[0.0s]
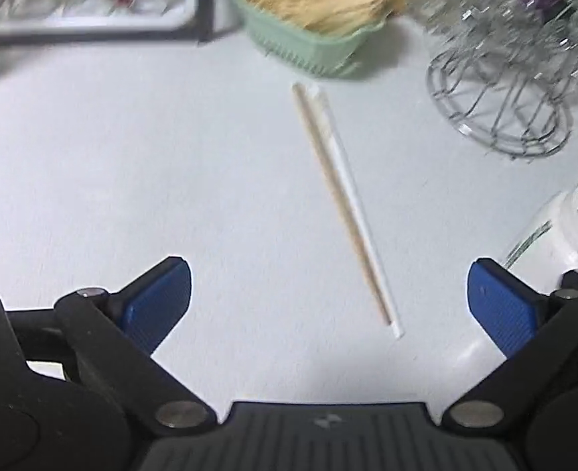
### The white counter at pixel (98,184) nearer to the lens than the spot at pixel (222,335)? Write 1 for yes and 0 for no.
0

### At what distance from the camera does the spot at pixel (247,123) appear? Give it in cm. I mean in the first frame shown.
The distance from the camera to the spot at pixel (247,123) comes out to 44.0 cm.

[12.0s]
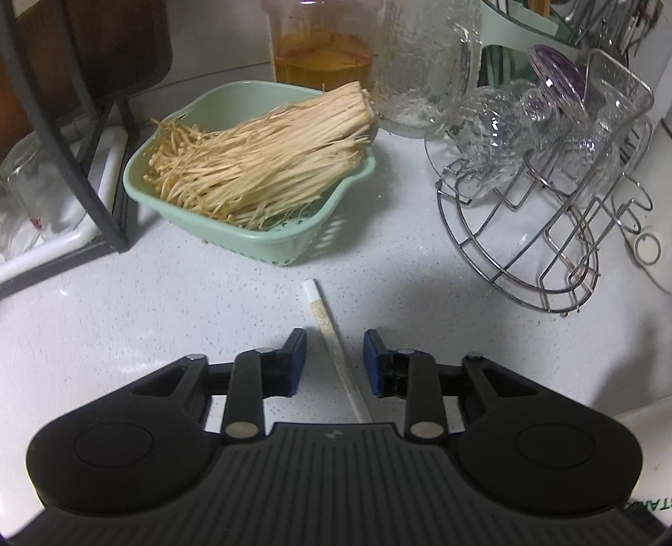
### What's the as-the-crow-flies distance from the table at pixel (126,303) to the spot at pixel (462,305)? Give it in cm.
The distance of the table at pixel (126,303) from the spot at pixel (462,305) is about 22.5 cm.

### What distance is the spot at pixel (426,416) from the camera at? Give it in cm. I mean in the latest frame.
The estimated depth of the spot at pixel (426,416) from the camera is 6.5 cm.

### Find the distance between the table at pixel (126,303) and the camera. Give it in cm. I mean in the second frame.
From where the picture was taken, the table at pixel (126,303) is about 17.9 cm away.

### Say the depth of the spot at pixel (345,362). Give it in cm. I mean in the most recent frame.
The distance from the camera to the spot at pixel (345,362) comes out to 17.0 cm.

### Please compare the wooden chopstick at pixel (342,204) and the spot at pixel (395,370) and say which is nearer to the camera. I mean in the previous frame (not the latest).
Depth-wise, of the wooden chopstick at pixel (342,204) and the spot at pixel (395,370), the nearer is the spot at pixel (395,370).

